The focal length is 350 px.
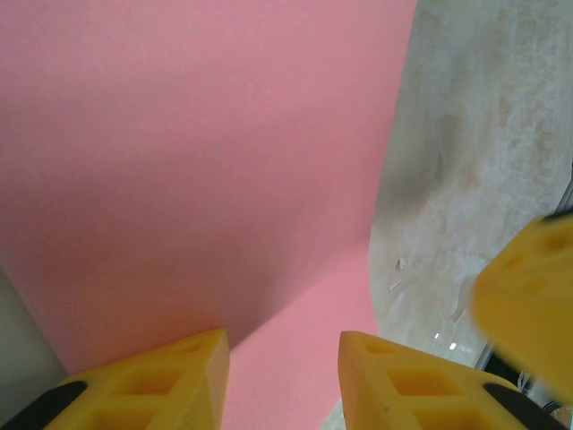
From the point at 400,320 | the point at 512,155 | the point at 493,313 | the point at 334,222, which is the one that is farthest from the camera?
the point at 512,155

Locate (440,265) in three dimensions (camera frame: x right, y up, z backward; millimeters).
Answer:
(88, -26, -193)

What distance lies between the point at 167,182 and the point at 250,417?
76 mm

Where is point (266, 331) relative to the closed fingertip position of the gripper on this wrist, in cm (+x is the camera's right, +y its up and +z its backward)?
(-0.5, 0.0, -1.4)

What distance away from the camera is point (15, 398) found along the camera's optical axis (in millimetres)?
65

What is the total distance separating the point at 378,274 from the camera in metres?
0.149

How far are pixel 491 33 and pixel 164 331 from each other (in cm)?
23.3

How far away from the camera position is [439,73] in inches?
6.46

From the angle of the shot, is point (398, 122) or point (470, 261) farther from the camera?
point (470, 261)

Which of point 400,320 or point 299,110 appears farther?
point 400,320

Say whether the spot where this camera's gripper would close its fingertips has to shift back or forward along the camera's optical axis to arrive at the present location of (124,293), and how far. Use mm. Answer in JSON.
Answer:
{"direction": "back", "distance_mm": 17}

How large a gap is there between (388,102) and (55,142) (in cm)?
11.6

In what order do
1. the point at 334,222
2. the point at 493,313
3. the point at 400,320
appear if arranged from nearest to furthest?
the point at 493,313 → the point at 334,222 → the point at 400,320

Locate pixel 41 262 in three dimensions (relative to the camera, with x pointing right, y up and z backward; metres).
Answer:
(-0.045, -0.008, -0.065)

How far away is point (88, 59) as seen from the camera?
0.216 ft

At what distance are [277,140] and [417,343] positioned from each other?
143 mm

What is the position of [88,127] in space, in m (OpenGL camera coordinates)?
(-0.037, 0.017, -0.067)

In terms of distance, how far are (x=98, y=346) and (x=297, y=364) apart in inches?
2.68

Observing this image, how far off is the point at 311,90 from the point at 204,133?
40 mm

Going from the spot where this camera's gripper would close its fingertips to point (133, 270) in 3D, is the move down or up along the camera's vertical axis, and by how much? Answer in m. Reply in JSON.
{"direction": "up", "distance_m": 0.023}

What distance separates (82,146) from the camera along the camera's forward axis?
67 millimetres

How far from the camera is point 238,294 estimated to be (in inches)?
3.89

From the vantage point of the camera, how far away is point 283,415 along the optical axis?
0.389 feet

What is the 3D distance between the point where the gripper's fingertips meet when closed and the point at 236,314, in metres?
0.016

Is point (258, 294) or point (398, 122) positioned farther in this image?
point (398, 122)

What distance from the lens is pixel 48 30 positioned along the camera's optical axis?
61 millimetres

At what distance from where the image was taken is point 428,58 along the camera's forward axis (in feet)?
0.510
